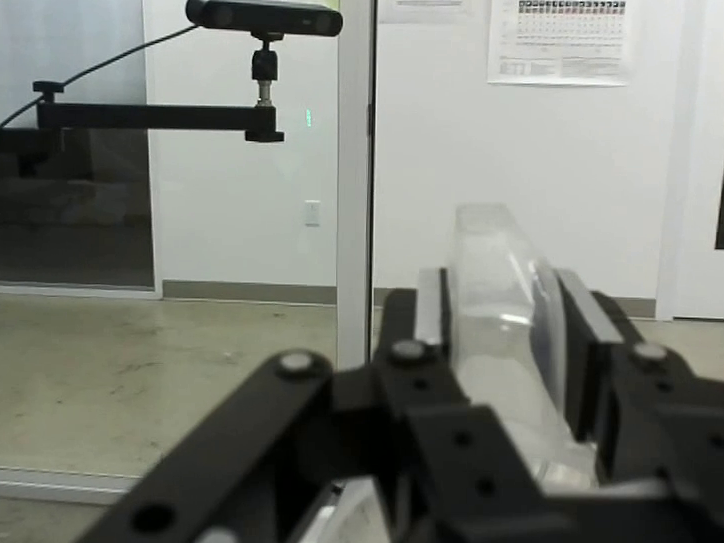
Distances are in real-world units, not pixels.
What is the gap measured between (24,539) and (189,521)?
2.022 meters

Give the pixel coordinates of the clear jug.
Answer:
(492, 256)

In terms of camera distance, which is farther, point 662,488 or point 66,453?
point 66,453

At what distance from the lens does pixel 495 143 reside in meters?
3.331

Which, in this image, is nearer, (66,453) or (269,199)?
(66,453)

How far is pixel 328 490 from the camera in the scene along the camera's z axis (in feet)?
0.408

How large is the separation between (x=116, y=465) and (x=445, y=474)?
225.0cm

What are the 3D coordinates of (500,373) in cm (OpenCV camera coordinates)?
(2.7, 2.0, 14.6)

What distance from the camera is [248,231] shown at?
3.274m

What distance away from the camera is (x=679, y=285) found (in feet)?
11.226

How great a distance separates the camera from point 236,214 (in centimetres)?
326.4

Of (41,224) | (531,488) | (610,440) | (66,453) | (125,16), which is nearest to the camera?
(531,488)

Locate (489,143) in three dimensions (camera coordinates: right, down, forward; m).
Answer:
(0.581, -0.586, 3.334)

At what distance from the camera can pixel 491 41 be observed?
3.220 m

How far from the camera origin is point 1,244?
355.1 centimetres

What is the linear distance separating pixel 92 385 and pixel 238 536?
2.769 meters

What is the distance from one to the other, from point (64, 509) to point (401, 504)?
209.2 centimetres

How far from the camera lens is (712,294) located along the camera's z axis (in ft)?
11.237
